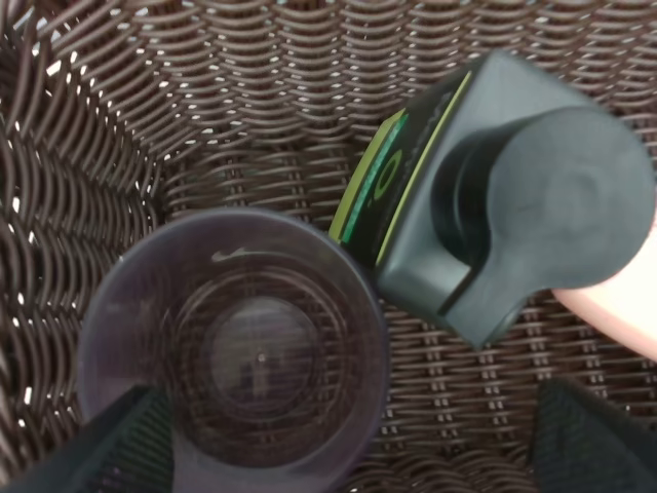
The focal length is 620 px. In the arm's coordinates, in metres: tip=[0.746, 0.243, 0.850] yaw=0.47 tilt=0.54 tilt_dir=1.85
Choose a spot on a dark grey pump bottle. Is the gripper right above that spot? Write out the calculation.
Dark grey pump bottle: at (493, 196)
Going straight down, the gripper lands at: (310, 368)
Error right in the picture ≈ 0.022 m
Error up in the picture ≈ 0.036 m
Picture right, in the arm's axes = (cos(yaw), sin(yaw)) = (cos(0.47), sin(0.47)) = (0.892, 0.453)
Picture up, in the arm's axes = (-sin(yaw), cos(yaw)) = (-0.453, 0.892)
Move = error right × picture right + error up × picture up = 0.022 × (0.892, 0.453) + 0.036 × (-0.453, 0.892) = (0.003, 0.042) m
Goal = tip + move = (0.746, 0.243) + (0.003, 0.042) = (0.749, 0.285) m
Distance to move = √(0.003² + 0.042²) = 0.042 m
Lined up (within 0.02 m)? 0.042 ≥ 0.02, so no
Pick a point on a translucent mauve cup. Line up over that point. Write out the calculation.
Translucent mauve cup: at (231, 350)
Going straight down, the gripper lands at: (310, 368)
Error right in the picture ≈ -0.029 m
Error up in the picture ≈ 0.007 m
Picture right, in the arm's axes = (cos(yaw), sin(yaw)) = (cos(0.47), sin(0.47)) = (0.892, 0.453)
Picture up, in the arm's axes = (-sin(yaw), cos(yaw)) = (-0.453, 0.892)
Move = error right × picture right + error up × picture up = -0.029 × (0.892, 0.453) + 0.007 × (-0.453, 0.892) = (-0.029, -0.007) m
Goal = tip + move = (0.746, 0.243) + (-0.029, -0.007) = (0.717, 0.236) m
Distance to move = √((-0.029)² + (-0.007)²) = 0.030 m
Lined up to begin with (within 0.02 m)? 0.030 ≥ 0.02, so no
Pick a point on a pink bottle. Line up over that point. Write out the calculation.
Pink bottle: at (616, 313)
Going straight down, the gripper lands at: (310, 368)
Error right in the picture ≈ 0.097 m
Error up in the picture ≈ 0.018 m
Picture right, in the arm's axes = (cos(yaw), sin(yaw)) = (cos(0.47), sin(0.47)) = (0.892, 0.453)
Picture up, in the arm's axes = (-sin(yaw), cos(yaw)) = (-0.453, 0.892)
Move = error right × picture right + error up × picture up = 0.097 × (0.892, 0.453) + 0.018 × (-0.453, 0.892) = (0.078, 0.060) m
Goal = tip + move = (0.746, 0.243) + (0.078, 0.060) = (0.824, 0.303) m
Distance to move = √(0.078² + 0.060²) = 0.098 m
Lined up to begin with (within 0.02 m)? 0.098 ≥ 0.02, so no
